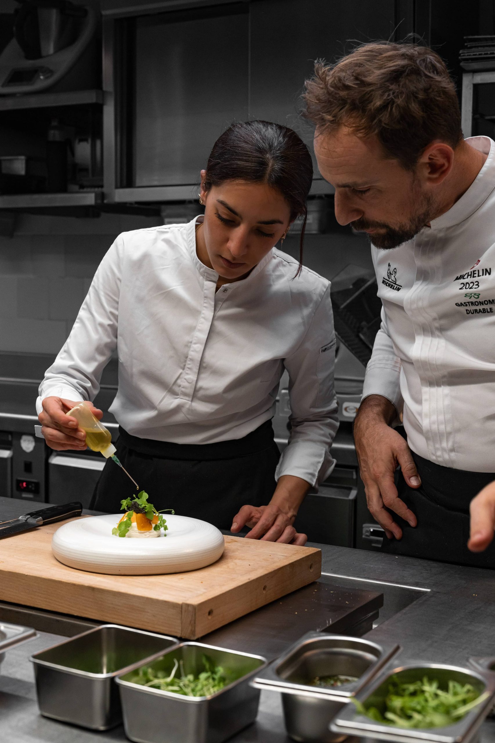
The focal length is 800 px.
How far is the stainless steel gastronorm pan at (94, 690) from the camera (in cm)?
86.7
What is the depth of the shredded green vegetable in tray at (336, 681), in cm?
88.7
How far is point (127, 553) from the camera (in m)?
1.199
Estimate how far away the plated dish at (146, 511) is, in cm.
130.5
